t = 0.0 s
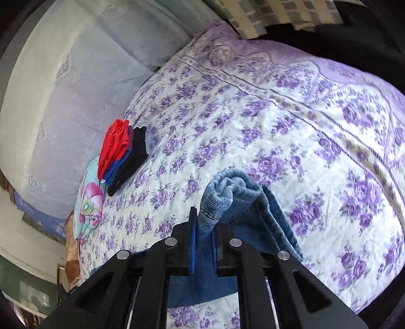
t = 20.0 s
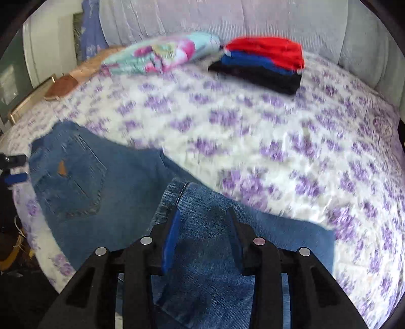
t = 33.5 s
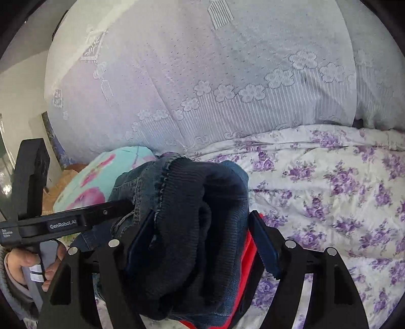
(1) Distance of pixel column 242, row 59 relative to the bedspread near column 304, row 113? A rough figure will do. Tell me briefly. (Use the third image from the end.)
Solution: They're about 0.38 m apart.
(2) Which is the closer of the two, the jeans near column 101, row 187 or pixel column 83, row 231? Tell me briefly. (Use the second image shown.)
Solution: Pixel column 83, row 231 is closer.
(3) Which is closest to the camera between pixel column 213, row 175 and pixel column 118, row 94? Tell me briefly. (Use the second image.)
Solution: Pixel column 213, row 175 is closest.
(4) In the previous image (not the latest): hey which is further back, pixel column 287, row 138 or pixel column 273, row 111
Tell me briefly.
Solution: Probably pixel column 273, row 111.
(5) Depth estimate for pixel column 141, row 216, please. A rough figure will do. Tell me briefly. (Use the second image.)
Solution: 0.15 m, roughly.
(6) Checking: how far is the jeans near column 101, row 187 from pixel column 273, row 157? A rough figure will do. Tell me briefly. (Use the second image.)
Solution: Roughly 0.25 m in a straight line.
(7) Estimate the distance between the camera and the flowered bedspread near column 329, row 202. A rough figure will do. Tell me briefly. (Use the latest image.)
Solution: Roughly 0.19 m.
